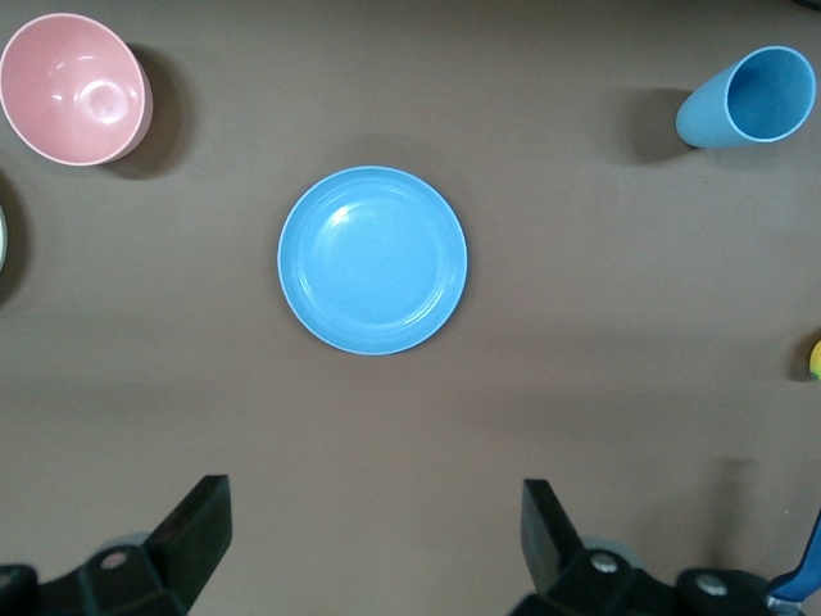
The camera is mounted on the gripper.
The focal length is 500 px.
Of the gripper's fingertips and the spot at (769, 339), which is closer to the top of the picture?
The spot at (769, 339)

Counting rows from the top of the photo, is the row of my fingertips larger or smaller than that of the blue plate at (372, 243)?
Larger

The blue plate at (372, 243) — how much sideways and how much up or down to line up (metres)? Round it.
0.03 to the left and 0.09 up

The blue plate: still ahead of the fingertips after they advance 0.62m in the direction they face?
No

